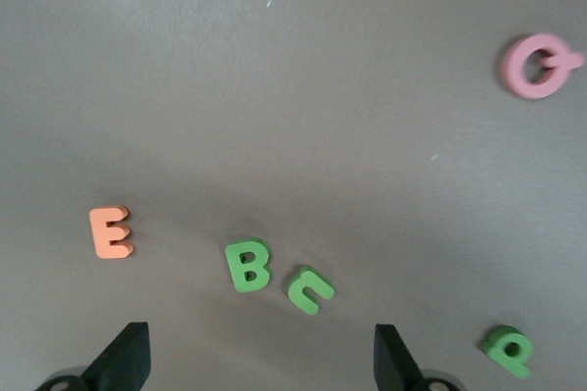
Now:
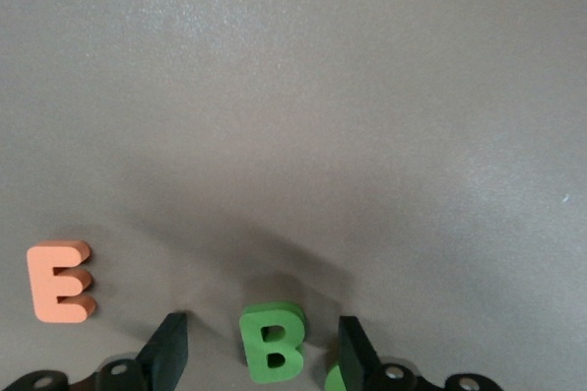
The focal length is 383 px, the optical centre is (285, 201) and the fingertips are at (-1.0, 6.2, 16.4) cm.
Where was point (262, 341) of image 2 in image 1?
[241, 263]
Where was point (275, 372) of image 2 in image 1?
[251, 284]
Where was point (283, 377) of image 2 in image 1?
[256, 287]
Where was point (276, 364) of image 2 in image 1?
[251, 279]
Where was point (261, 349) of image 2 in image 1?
[240, 268]
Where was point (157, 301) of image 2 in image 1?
[172, 242]
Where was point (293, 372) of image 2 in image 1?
[263, 284]
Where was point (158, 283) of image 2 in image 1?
[172, 230]
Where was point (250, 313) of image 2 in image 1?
[232, 244]
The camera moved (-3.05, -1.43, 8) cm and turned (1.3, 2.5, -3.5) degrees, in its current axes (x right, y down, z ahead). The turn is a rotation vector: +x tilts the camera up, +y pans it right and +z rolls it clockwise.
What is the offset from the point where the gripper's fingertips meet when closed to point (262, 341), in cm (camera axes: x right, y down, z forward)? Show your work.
In image 1: (241, 263)
Lens distortion: small
Without the rotation = (241, 263) rotated by (-1.3, -2.5, 3.5) degrees = (220, 269)
Disparity in y = 269 - 341 = -72 px
Pixels from centre = 269 - 201 = 68 px
Depth = (focal length * move down - pixels from centre * move ahead) / disparity = (383 * (-1.43) - 68 * 8) / (-72) = (-547.69 - 544) / (-72) = -1091.69 / (-72) = 15.2 cm
Right of the camera = (x - centre x) * depth / focal length = (262 - 285) * 15.2 / 383 = -0.9 cm
Down from the camera = (y - centre y) * depth / focal length = (341 - 201) * 15.2 / 383 = 5.6 cm
Offset = (right, down, depth) - fingertips = (-0.9, 5.6, 15.2) - (-1.0, 6.2, 16.4) = (0.1, -0.6, -1.2) cm
Between the fingers? yes
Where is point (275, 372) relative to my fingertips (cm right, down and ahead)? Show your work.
In image 1: (251, 284)
Lens distortion: small
Without the rotation = (251, 284) rotated by (-1.3, -2.5, 3.5) degrees = (229, 291)
Disparity in y = 291 - 372 = -81 px
Pixels from centre = 291 - 201 = 90 px
Depth = (focal length * move down - pixels from centre * move ahead) / disparity = (383 * (-1.43) - 90 * 8) / (-81) = (-547.69 - 720) / (-81) = -1267.69 / (-81) = 15.7 cm
Right of the camera = (x - centre x) * depth / focal length = (275 - 285) * 15.7 / 383 = -0.4 cm
Down from the camera = (y - centre y) * depth / focal length = (372 - 201) * 15.7 / 383 = 7.0 cm
Offset = (right, down, depth) - fingertips = (-0.4, 7.0, 15.7) - (-1.0, 6.2, 16.4) = (0.6, 0.8, -0.7) cm
Between the fingers? yes
